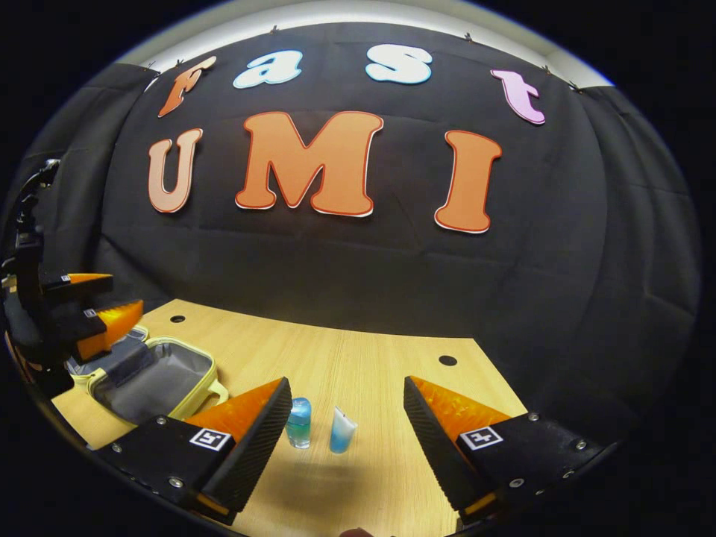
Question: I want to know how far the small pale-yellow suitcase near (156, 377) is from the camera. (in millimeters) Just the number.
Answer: 318

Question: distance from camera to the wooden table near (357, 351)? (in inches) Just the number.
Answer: 24.0

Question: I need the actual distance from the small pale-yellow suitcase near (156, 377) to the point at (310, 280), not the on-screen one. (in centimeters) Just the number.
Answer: 47.2

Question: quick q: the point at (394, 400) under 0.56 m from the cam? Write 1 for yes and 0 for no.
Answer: 1

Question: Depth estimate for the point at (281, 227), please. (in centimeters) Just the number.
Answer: 59.2

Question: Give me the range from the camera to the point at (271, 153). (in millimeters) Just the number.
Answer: 520

